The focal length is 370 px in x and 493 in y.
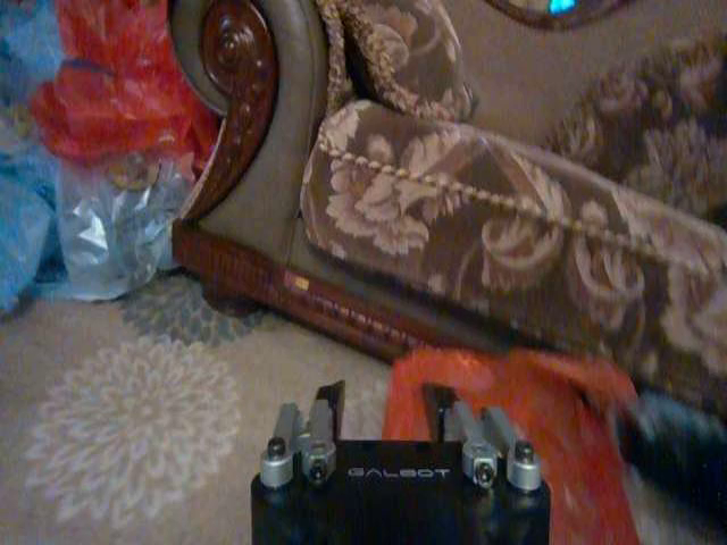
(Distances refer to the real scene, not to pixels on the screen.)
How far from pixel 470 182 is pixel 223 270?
0.560 meters

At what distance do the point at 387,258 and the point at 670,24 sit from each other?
1.362 meters

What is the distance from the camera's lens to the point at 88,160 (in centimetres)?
79.1

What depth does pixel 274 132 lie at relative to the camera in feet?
2.387

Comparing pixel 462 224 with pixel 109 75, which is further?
pixel 109 75

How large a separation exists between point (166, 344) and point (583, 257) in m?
0.841

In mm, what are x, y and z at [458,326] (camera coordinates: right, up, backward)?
(196, -83, -813)

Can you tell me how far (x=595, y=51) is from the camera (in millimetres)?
1337

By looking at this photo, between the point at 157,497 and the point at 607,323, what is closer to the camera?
the point at 157,497

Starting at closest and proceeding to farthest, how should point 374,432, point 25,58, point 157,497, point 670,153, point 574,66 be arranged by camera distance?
point 157,497
point 374,432
point 25,58
point 670,153
point 574,66

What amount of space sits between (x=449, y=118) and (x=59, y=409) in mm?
832

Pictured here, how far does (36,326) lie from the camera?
0.735 meters

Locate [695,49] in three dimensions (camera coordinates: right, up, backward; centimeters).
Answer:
(99.8, 51.9, -113.0)

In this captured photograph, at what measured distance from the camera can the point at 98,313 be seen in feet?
2.639

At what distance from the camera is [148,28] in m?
0.856

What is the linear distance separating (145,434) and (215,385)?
0.145 m

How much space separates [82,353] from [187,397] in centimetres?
22.0

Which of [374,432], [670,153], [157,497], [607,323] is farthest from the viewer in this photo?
[670,153]

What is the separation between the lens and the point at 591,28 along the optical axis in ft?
4.425

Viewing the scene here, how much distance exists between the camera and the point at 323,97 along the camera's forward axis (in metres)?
0.726

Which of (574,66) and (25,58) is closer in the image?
(25,58)

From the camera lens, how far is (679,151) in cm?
110.3

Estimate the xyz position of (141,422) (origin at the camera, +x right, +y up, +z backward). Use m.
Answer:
(-0.412, -0.199, -0.663)
